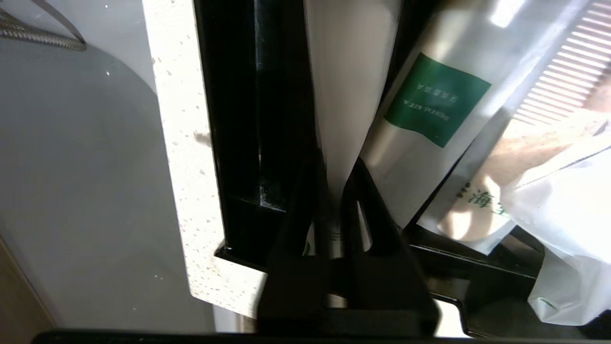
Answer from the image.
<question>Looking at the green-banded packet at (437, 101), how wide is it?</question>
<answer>2.7 cm.</answer>
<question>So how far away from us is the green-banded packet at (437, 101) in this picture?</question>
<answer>11.5 cm.</answer>
